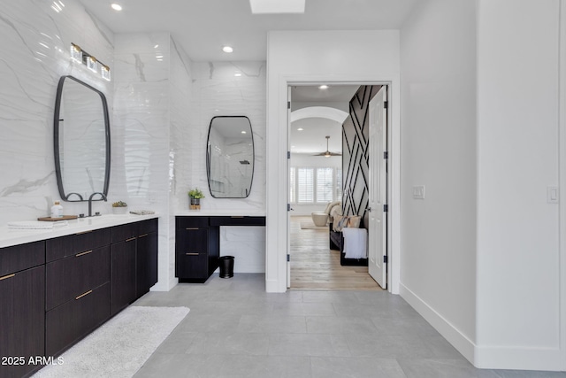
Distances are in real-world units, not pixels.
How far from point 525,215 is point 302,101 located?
16.5 feet

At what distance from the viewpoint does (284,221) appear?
3.47m

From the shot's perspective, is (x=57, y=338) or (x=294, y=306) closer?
(x=57, y=338)

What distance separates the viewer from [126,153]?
3504 millimetres

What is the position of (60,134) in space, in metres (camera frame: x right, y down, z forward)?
(-1.99, -0.49, 2.65)

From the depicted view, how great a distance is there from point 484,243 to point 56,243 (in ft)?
9.47

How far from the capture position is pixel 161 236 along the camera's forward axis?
3.51 metres

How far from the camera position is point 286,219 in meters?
3.50

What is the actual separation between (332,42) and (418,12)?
93 cm

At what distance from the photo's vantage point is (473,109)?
2076 millimetres

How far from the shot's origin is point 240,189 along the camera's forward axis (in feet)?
14.1

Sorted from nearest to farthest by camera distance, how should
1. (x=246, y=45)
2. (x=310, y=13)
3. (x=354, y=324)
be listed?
(x=354, y=324) → (x=310, y=13) → (x=246, y=45)

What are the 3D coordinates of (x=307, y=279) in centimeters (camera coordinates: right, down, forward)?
(33, 121, 399)

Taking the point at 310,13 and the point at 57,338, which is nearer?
the point at 57,338

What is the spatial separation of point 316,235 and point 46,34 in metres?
6.88

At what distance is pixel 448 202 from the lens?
94.5 inches

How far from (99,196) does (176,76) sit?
170 centimetres

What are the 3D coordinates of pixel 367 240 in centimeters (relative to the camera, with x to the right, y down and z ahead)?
(134, 81, 470)

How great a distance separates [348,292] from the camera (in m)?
3.48

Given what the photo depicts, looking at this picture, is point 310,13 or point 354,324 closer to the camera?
point 354,324

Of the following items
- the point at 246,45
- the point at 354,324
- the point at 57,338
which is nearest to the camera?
the point at 57,338

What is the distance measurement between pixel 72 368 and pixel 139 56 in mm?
3191

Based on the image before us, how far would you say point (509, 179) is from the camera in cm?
200
